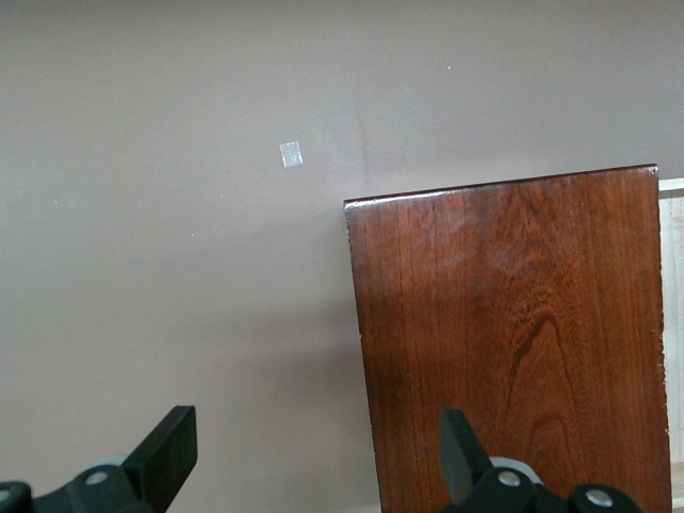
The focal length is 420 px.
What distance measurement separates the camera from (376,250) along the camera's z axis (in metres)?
0.337

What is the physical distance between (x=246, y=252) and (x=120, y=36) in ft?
1.027

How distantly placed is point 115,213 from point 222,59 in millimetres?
242

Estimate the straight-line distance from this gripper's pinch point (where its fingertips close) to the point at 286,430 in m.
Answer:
0.447

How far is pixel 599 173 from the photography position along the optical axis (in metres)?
0.334

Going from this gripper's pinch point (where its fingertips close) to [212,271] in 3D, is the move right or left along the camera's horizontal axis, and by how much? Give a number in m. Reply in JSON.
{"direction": "left", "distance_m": 0.166}

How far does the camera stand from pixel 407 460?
14.05 inches

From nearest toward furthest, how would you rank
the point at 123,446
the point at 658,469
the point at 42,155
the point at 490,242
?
the point at 490,242, the point at 658,469, the point at 42,155, the point at 123,446

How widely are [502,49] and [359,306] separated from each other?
15.84 inches

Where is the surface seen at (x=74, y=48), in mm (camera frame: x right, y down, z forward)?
(-342, -268, 518)

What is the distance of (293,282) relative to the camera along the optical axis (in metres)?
0.550

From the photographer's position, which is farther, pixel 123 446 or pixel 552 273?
pixel 123 446

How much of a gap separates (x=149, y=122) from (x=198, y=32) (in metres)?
0.129

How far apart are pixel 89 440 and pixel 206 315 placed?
247 mm

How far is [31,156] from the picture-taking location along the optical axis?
0.531 meters

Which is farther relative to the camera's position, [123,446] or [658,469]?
[123,446]

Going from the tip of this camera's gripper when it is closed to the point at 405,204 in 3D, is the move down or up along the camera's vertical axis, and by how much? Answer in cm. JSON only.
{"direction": "up", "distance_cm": 10.8}

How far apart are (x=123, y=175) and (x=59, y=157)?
0.085 metres

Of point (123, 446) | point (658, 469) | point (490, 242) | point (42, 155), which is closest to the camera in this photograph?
point (490, 242)

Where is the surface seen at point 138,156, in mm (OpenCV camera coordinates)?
(-267, -135, 532)

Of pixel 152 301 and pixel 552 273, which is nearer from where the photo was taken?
pixel 552 273

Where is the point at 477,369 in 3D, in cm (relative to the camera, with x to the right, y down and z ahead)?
(11.2, 9.1, 34.9)

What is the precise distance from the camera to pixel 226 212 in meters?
0.540

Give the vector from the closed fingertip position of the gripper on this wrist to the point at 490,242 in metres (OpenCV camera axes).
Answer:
(0.129, -0.078, 0.174)

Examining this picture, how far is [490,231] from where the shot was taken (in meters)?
0.337

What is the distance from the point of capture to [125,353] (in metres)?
0.559

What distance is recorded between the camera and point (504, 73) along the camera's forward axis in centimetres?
52.5
